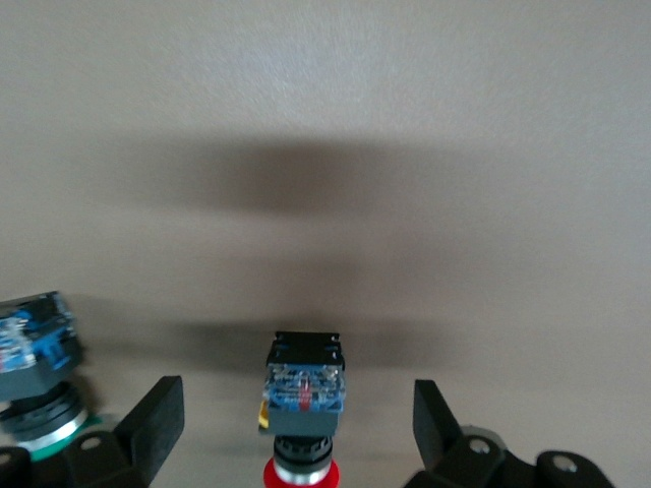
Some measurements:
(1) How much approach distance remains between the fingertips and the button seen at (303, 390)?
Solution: About 0.009 meters.
